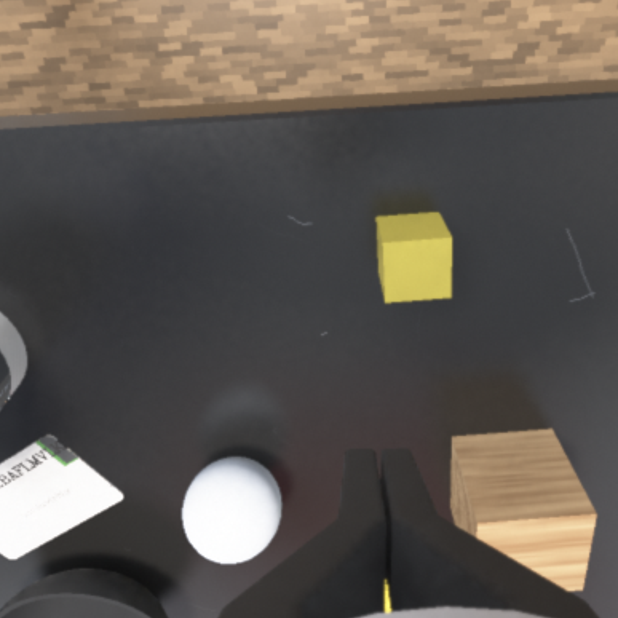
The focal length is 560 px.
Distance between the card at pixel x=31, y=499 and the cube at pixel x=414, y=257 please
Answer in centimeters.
The distance is about 24.4 cm.
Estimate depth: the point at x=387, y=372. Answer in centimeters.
Estimated at 27.1 cm.
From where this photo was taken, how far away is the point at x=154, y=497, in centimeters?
31.6 cm.
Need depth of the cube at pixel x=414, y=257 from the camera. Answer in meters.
Roughly 0.210 m from the viewpoint.
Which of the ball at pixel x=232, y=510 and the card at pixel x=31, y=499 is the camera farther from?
My answer is the card.
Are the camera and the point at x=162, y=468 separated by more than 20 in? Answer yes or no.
no
